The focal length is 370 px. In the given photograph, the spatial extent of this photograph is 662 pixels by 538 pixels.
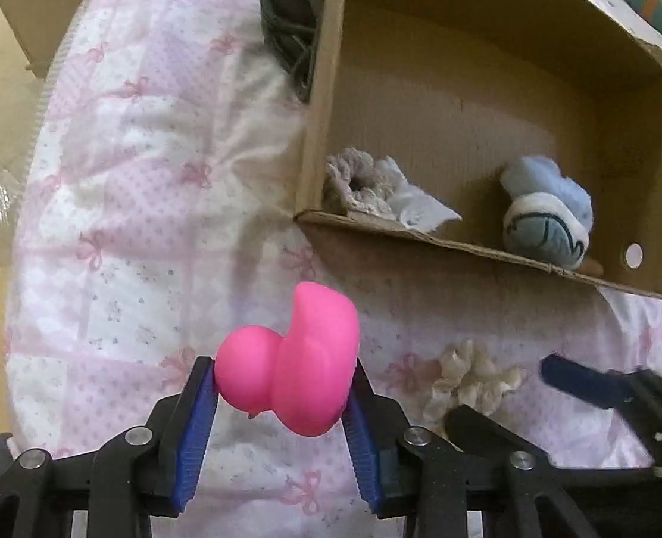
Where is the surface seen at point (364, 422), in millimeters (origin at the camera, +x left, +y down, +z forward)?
(-10, 40, 90)

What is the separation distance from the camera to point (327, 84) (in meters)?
0.132

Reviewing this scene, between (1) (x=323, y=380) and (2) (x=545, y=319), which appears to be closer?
(1) (x=323, y=380)

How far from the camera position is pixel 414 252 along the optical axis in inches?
8.79

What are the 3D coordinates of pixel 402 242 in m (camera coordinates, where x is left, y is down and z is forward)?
(-0.044, -0.016, 0.224)

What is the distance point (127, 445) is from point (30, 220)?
0.739 ft

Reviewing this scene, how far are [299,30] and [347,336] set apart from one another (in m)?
0.251

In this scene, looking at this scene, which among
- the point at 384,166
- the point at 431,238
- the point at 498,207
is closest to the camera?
the point at 431,238

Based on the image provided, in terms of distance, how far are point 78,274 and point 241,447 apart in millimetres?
136

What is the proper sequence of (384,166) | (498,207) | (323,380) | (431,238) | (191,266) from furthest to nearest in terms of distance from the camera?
(498,207), (384,166), (191,266), (431,238), (323,380)

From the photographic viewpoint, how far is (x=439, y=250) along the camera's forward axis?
227 mm

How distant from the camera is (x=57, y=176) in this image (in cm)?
21.3

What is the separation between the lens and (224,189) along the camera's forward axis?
21.4 centimetres

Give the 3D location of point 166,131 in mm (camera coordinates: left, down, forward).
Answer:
(108, -94, 217)

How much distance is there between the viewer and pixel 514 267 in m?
0.235

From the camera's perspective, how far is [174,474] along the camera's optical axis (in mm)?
66

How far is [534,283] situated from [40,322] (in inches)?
12.77

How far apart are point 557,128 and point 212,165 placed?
28.5cm

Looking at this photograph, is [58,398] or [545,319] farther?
[545,319]

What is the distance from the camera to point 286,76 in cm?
25.6

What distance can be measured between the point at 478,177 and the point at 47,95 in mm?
372

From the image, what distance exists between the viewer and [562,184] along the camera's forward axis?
20.4cm

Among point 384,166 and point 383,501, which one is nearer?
point 383,501
